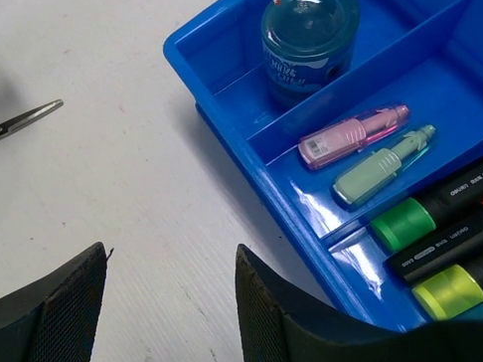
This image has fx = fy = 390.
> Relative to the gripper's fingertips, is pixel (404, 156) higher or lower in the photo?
higher
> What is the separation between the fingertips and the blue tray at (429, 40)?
25.7 cm
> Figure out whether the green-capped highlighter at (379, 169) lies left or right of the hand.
right
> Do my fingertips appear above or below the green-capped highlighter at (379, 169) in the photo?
below
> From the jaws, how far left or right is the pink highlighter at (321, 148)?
10.6 cm to the right
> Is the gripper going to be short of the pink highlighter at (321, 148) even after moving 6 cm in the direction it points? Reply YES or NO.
YES
